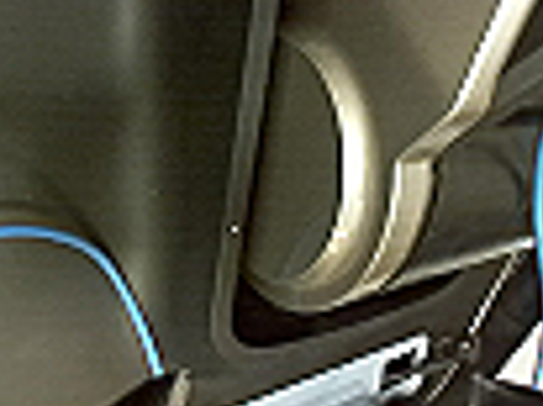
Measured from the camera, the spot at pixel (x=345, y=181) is 165 millimeters away.
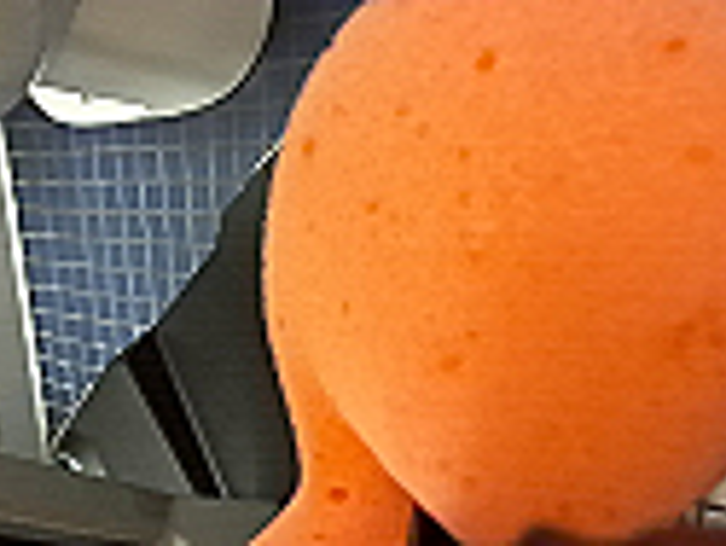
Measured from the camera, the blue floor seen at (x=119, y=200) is 907 millimeters away.
